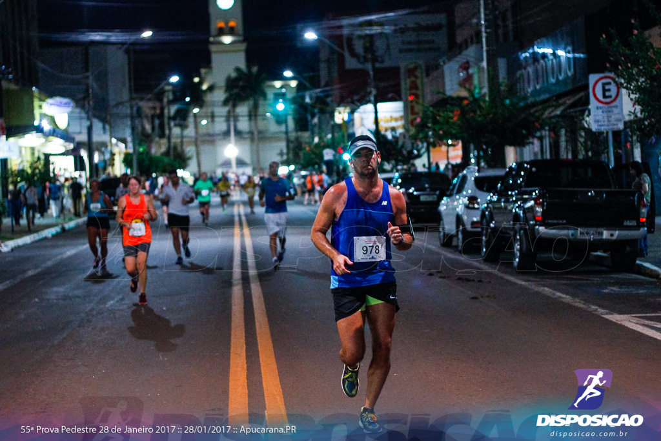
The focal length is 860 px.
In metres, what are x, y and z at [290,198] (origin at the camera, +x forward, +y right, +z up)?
(16.16, -0.76, 0.41)

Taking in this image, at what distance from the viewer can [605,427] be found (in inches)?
221

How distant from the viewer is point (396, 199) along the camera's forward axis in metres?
5.87

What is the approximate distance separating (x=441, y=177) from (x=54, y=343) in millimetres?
19614

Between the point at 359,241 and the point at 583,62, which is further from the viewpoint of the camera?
the point at 583,62

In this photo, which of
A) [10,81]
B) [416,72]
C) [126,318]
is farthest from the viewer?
[416,72]

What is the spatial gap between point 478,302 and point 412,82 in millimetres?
44671

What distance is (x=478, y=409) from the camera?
6.05 m

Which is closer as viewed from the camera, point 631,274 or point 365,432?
point 365,432

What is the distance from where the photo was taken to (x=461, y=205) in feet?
61.3

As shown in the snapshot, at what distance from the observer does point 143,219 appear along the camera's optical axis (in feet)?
39.6

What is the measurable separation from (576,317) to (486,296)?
2151 millimetres

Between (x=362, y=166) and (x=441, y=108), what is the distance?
36986mm

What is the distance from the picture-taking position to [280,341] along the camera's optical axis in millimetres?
8953

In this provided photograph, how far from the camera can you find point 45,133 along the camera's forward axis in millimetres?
39500

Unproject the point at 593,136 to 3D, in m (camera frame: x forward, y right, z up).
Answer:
(23.36, 7.18, 2.29)

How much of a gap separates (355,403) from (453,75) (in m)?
36.0

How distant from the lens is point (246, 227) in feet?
92.9

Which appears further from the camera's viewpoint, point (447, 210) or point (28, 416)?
point (447, 210)

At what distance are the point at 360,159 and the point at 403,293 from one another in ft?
23.4

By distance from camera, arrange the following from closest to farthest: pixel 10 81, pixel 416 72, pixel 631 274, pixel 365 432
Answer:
pixel 365 432
pixel 631 274
pixel 10 81
pixel 416 72

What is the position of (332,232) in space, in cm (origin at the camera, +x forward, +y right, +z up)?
(588, 2, -8)

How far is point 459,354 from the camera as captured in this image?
8.04 metres
